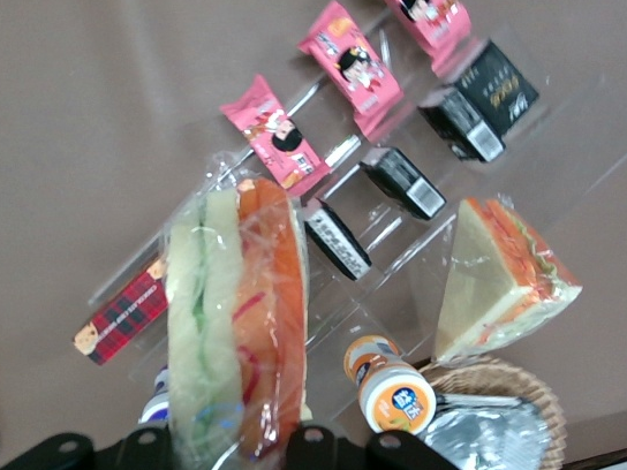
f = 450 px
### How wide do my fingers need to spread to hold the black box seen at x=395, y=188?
Roughly 0.034 metres.

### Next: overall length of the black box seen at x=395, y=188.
close to 0.083 metres

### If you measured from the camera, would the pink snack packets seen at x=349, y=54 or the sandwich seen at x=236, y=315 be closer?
The closer one is the sandwich.

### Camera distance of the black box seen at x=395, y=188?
0.395 metres, roughly.

